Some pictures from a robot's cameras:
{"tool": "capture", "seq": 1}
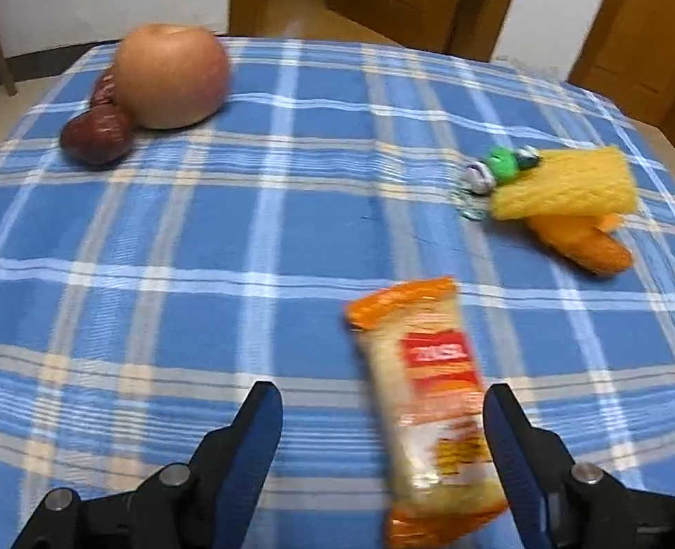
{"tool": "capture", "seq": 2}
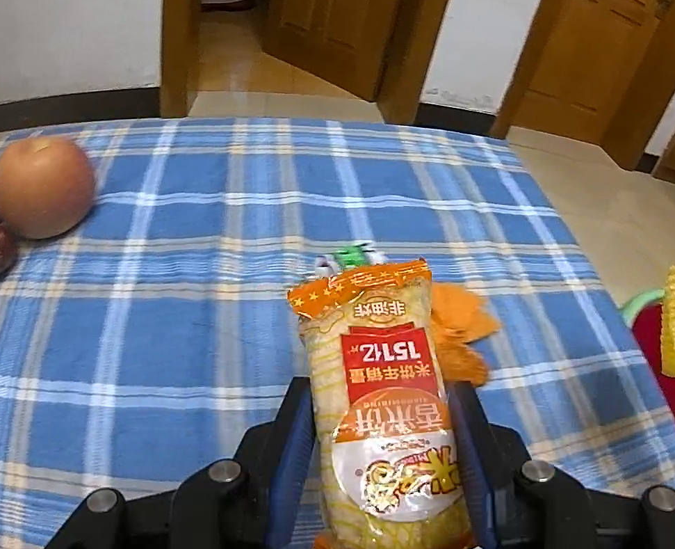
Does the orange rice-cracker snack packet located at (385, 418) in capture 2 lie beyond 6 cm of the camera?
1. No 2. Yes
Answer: 2
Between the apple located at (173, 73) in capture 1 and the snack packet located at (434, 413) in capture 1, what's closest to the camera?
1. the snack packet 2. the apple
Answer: 1
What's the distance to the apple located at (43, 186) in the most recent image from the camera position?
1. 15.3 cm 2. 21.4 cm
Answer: 2
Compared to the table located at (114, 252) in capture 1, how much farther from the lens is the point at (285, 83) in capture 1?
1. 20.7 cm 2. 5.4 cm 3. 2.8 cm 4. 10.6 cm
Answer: 4
